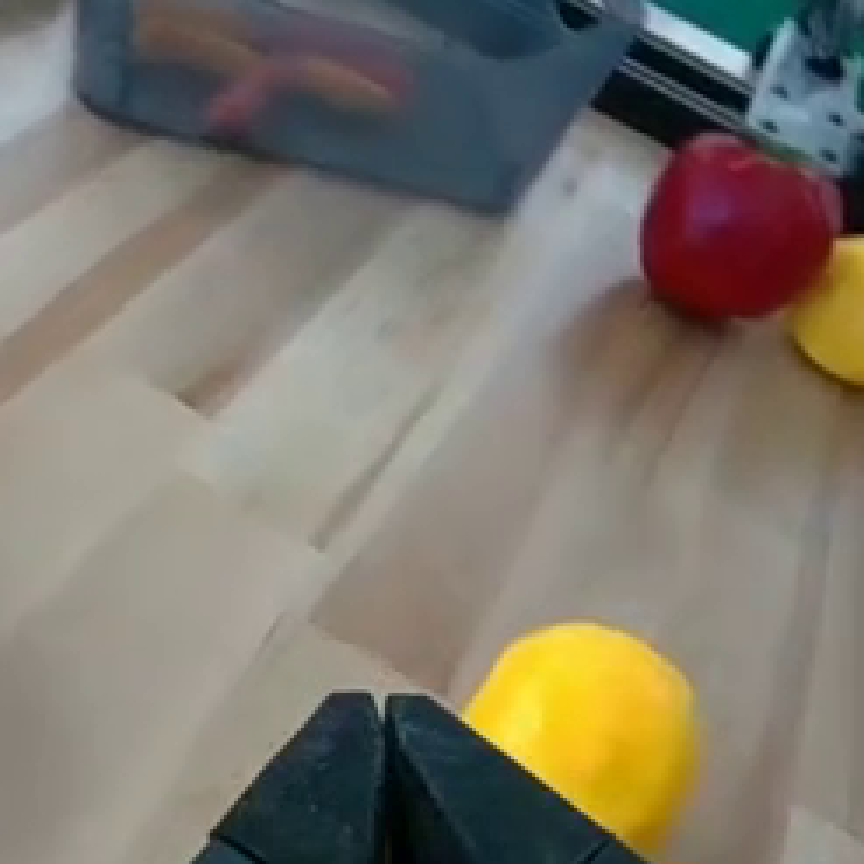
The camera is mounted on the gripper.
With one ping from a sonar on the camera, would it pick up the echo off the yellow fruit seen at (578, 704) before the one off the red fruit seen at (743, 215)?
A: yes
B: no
A
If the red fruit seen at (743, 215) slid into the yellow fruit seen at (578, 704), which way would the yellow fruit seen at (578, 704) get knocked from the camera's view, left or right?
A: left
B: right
A
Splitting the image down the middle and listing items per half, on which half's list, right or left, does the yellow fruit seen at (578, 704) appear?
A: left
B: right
B
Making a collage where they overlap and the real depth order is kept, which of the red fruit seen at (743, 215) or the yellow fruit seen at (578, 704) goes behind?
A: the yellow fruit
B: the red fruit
B
